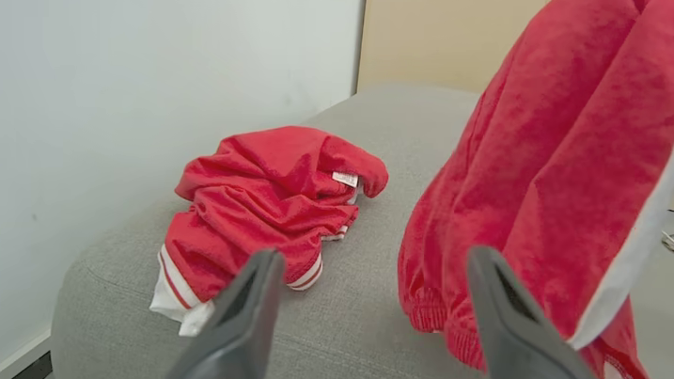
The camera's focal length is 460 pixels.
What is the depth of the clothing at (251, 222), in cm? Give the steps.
Actual size ≈ 22.2 cm
Endpoints: (180, 320), (319, 130)
Size in pixels = sqrt((319 - 180)^2 + (320 - 130)^2) = 235 px
Depth = focal length * actual size / size in pixels = 460 * 22.2 / 235 = 43.5 cm
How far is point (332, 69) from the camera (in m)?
1.429
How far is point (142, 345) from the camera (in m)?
0.402
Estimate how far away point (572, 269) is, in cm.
19.0
